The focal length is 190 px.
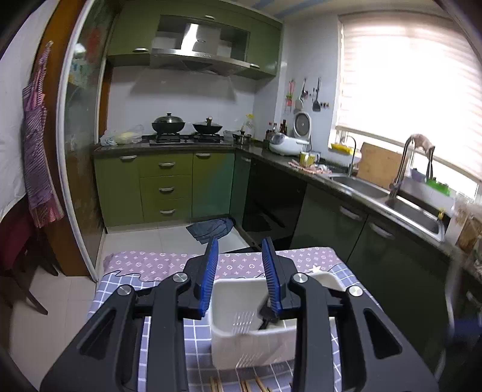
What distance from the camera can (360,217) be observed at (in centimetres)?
70.2

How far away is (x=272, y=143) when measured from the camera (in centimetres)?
151.4

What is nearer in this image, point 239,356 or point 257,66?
point 239,356

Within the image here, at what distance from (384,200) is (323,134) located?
2.908 ft

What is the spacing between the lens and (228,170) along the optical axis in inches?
68.74

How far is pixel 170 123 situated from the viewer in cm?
146.3

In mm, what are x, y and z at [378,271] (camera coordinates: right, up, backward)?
(619, -326, -600)

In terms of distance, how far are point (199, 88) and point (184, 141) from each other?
732 mm

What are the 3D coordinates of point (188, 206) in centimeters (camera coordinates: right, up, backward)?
(-48.2, -9.2, -172.0)

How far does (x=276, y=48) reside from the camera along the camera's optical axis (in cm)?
155.3

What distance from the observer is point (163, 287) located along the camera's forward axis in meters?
0.072

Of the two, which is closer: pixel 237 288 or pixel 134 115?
pixel 237 288

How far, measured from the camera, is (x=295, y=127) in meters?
1.620

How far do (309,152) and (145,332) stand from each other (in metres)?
1.597

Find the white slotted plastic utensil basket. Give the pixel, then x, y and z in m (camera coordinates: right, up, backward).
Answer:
(241, 302), at (0.002, -0.111, -0.175)

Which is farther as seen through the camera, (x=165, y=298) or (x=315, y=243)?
(x=315, y=243)

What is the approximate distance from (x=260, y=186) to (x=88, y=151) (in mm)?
1395

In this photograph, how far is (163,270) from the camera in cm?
35.7
